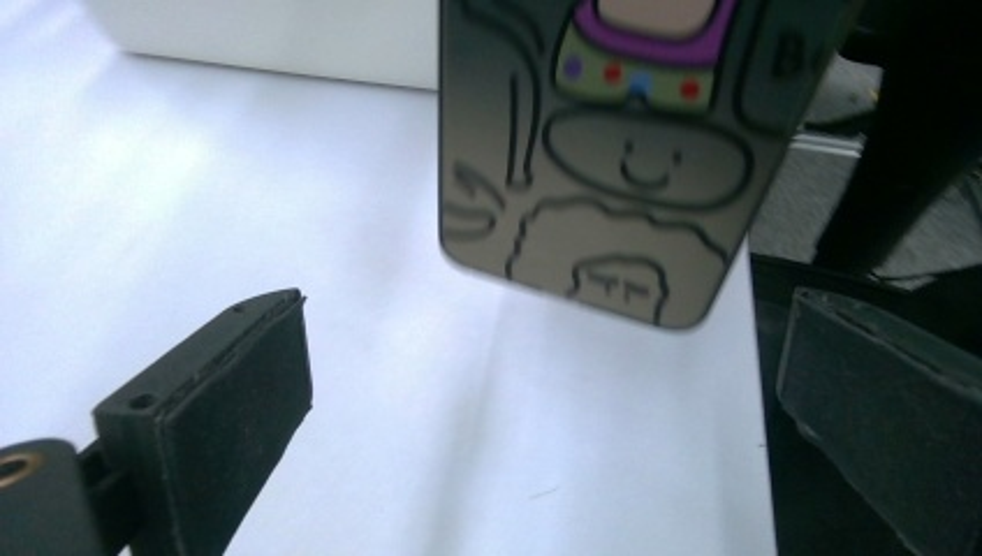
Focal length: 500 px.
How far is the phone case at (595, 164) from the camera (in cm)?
11.8
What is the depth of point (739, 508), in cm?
17.3
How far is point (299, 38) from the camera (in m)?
0.271
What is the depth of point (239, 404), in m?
0.071
